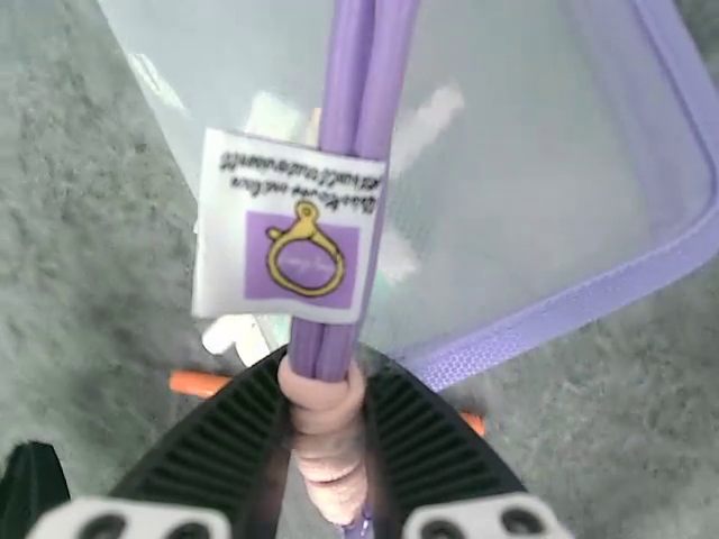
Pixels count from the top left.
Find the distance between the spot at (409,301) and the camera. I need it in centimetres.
Approximately 21.7 centimetres.
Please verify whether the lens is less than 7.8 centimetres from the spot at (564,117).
No
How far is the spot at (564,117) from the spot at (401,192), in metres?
~0.067 metres
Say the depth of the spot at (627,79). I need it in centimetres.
Somewhere near 18.6 centimetres.
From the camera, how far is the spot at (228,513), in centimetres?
I'd estimate 7.8 centimetres.
